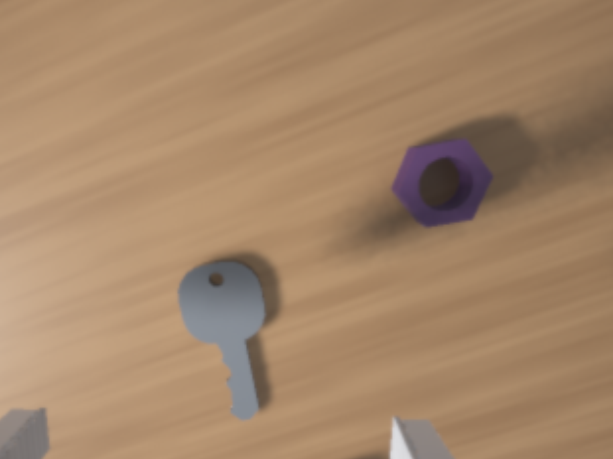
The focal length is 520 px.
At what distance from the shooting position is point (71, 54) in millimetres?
130

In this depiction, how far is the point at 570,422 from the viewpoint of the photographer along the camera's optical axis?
0.499 feet

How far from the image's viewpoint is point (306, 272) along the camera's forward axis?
142 mm

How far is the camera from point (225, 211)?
0.453 ft

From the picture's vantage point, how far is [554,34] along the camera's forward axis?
0.134 m

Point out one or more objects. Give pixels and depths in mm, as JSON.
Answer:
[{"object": "nut", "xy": [464, 194], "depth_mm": 133}, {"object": "key", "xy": [227, 322], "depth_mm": 139}]

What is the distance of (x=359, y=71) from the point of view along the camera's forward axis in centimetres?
13.4

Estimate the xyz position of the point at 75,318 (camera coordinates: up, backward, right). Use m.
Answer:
(-0.025, -0.141, -0.066)

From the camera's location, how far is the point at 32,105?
0.131 m

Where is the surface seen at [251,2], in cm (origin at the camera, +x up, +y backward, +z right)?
(5.4, -13.0, -1.4)

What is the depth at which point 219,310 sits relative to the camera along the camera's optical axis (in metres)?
0.139
